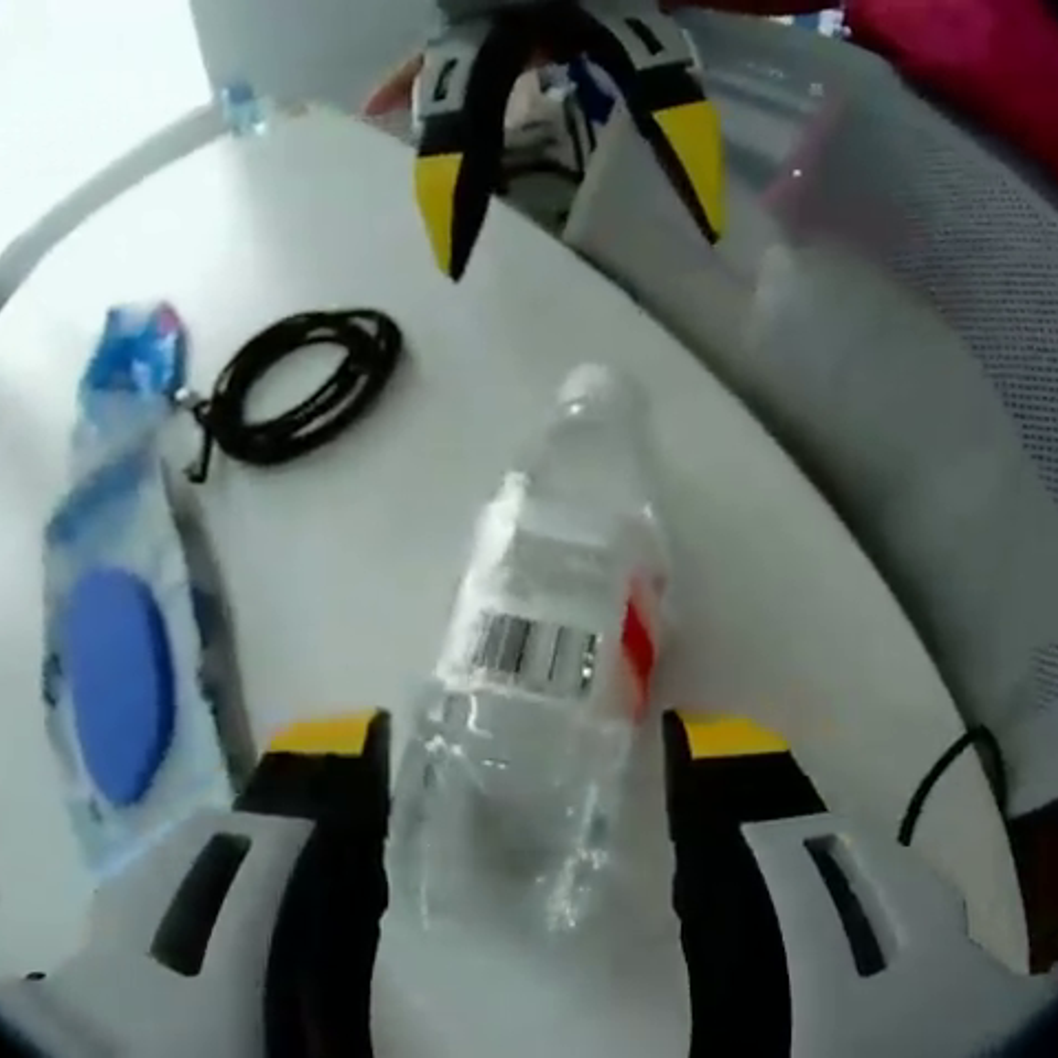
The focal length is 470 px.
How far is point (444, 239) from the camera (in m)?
0.14
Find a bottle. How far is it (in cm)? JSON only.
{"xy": [508, 794], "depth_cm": 8.9}
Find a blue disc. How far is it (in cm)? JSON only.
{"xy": [131, 629], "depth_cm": 13.9}
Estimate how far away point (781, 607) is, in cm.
15.0
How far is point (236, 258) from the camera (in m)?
0.31
